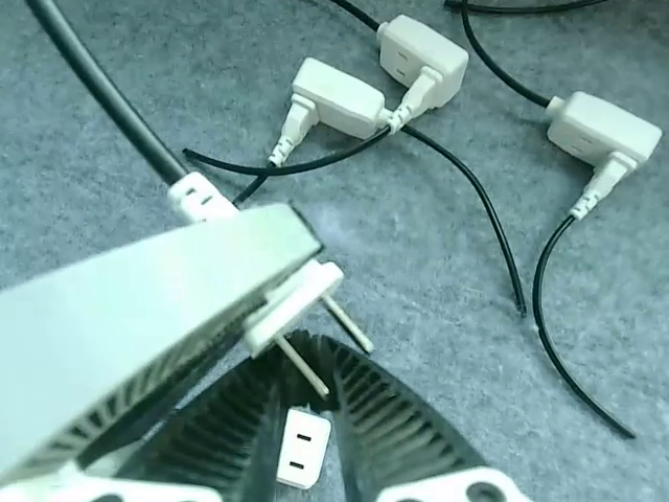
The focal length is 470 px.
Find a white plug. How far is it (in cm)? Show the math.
Location: (602, 135)
Opposite edges: (552, 99), (621, 178)
Span in the image = √((621 - 552)² + (178 - 99)²) = 105 px
True span ≈ 5.6 cm
Depth = focal length · true span / span in the image = 470 · 5.6 / 105 = 25.1 cm
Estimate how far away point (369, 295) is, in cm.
25.0
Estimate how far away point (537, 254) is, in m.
0.254
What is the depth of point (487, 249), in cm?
25.5
